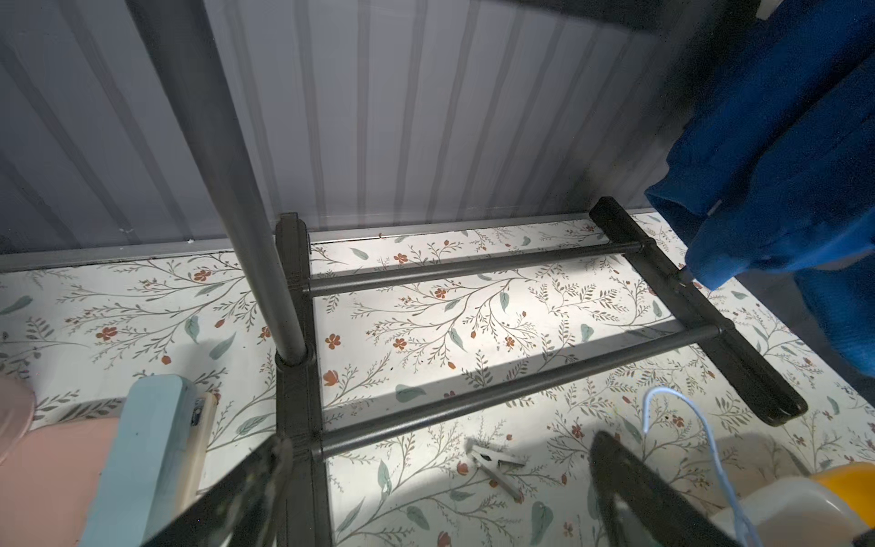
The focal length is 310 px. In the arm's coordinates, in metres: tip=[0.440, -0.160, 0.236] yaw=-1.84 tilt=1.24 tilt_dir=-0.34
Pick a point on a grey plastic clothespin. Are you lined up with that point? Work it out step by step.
Grey plastic clothespin: pixel (493, 473)
Spot straight below the gripper: (384, 532)
Offset right in the image ≈ 0.099 m
Offset up in the image ≈ 0.044 m
Image right, in the arm's axes = (cos(yaw), sin(yaw)) = (cos(-1.84), sin(-1.84)) = (-0.266, -0.964)
Image up, in the arm's axes = (-sin(yaw), cos(yaw)) = (0.964, -0.266)
Move = offset right × image right + offset up × image up = 0.099 × (-0.266, -0.964) + 0.044 × (0.964, -0.266) = (0.016, -0.107) m
New position = tip + move = (0.440, -0.160) + (0.016, -0.107) = (0.456, -0.267) m
Length of the move = √(0.016² + (-0.107)²) = 0.108 m
Lined up (within 0.02 m)? 0.108 ≥ 0.02, so no
